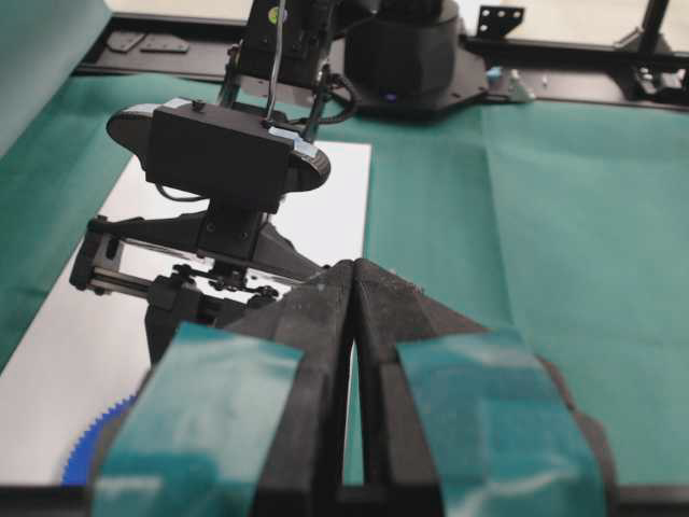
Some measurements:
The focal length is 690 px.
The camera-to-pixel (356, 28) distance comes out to 751 mm.
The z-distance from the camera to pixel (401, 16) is 734 mm.
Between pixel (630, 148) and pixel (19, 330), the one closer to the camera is pixel (19, 330).
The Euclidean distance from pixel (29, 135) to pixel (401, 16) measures 409 mm.
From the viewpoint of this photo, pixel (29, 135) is 705 mm away.
